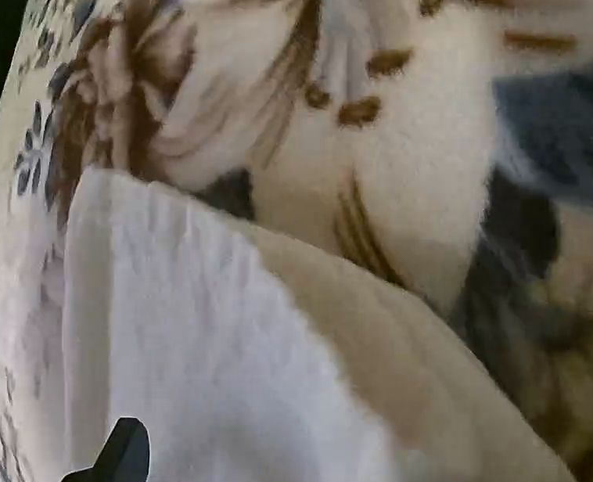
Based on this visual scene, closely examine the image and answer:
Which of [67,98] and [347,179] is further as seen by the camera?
[67,98]

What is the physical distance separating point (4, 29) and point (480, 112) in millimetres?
458

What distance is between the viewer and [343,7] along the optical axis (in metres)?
0.106

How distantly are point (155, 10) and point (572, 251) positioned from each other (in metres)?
0.174

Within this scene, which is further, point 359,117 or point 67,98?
point 67,98

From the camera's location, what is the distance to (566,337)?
0.069m

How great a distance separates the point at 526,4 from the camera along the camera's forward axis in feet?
0.242

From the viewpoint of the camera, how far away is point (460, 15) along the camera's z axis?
0.084 meters

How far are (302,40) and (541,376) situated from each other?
93mm

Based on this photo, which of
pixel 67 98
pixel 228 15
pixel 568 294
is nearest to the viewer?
pixel 568 294

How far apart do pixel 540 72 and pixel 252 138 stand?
76 mm

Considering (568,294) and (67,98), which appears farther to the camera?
(67,98)

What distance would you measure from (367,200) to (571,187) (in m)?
0.042

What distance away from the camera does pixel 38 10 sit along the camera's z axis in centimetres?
33.2

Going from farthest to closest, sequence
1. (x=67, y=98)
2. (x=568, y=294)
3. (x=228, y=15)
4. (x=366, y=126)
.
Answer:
1. (x=67, y=98)
2. (x=228, y=15)
3. (x=366, y=126)
4. (x=568, y=294)

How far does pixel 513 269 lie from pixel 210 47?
0.114 meters

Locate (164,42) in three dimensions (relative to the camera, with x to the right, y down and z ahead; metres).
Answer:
(-0.047, -0.075, 0.167)

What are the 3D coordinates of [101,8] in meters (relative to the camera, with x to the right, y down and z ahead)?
(-0.100, -0.127, 0.223)

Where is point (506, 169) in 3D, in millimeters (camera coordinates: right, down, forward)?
(36, -13, 78)

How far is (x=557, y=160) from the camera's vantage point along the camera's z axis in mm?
72

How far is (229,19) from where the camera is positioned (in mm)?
139

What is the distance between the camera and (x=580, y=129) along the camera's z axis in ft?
0.225

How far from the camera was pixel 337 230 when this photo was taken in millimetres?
105
